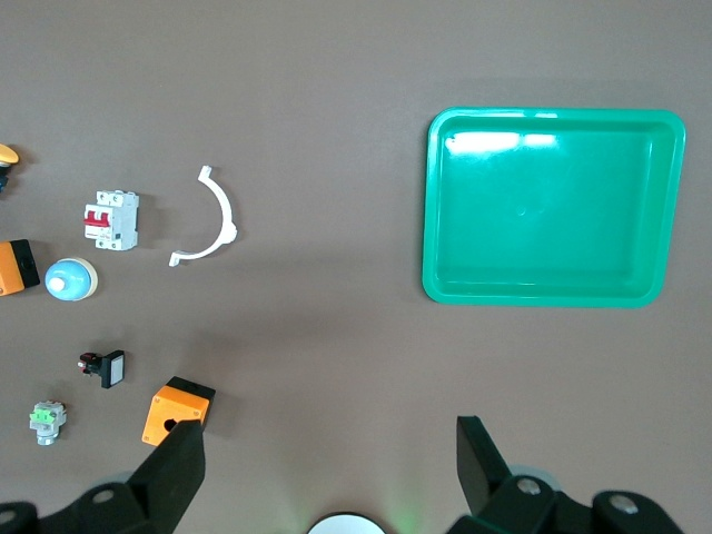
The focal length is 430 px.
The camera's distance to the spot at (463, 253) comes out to 616 millimetres.
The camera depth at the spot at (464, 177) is 595 millimetres.
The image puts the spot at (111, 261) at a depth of 638 millimetres.
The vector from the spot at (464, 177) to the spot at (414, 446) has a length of 421 millimetres.
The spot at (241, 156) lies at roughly 600 millimetres from the camera.
